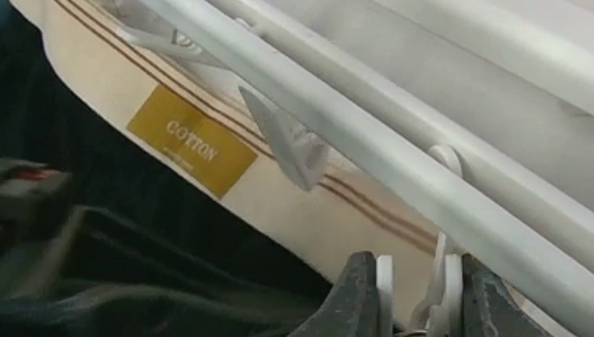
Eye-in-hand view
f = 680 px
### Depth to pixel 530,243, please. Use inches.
4.7 in or so.

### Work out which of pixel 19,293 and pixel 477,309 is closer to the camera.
It looks like pixel 477,309 is nearer.

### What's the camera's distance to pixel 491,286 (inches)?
Around 4.5 in.

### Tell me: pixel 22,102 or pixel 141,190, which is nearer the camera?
Pixel 141,190, I think.

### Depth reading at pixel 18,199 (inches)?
Roughly 6.5 in from the viewpoint.

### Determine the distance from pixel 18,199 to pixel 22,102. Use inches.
It comes to 8.0 in.

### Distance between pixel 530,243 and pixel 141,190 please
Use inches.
Around 8.2 in.

